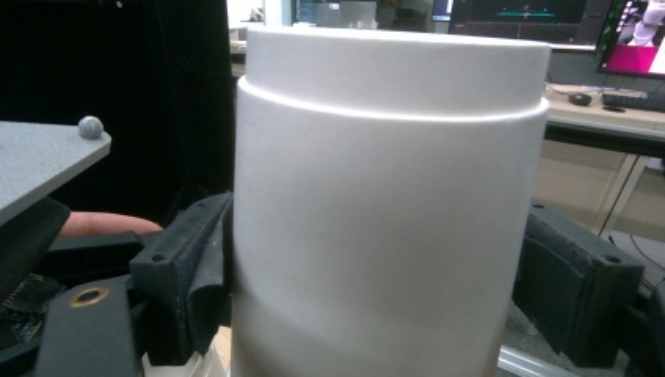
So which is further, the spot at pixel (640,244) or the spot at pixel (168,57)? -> The spot at pixel (640,244)
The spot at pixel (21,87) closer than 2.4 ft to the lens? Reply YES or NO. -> NO
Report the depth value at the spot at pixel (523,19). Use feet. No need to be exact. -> Around 5 ft
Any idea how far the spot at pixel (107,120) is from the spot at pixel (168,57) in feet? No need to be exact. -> Around 1 ft
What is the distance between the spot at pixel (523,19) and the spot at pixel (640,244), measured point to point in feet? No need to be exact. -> Around 4 ft
